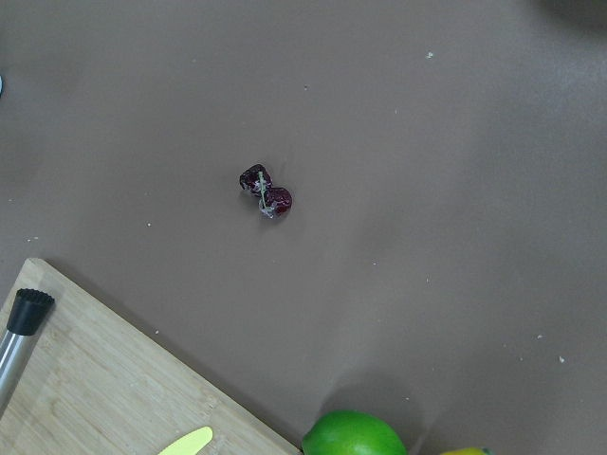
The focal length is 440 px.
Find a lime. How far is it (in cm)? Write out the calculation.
Location: (342, 431)
Opposite edges: (308, 432), (395, 432)
Span in pixels = 395 − 308 = 87 px
Real span ≈ 5.9 cm
Depth = focal length × real span / span in pixels = 440 × 5.9 / 87 = 29.8 cm
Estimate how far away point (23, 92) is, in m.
0.503
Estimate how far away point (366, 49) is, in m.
0.376
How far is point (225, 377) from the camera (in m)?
0.370
